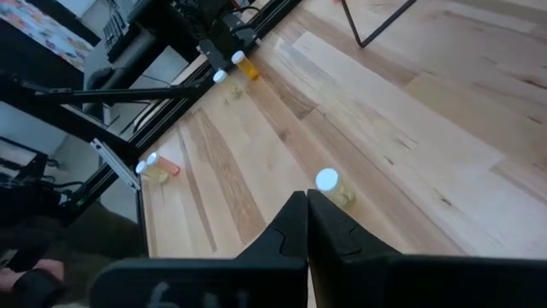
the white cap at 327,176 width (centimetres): 2.5
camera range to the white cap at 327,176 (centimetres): 30.4
